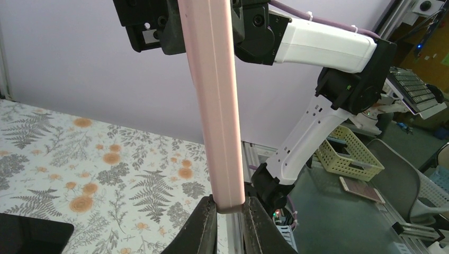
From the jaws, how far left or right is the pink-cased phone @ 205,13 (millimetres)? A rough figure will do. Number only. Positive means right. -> -7
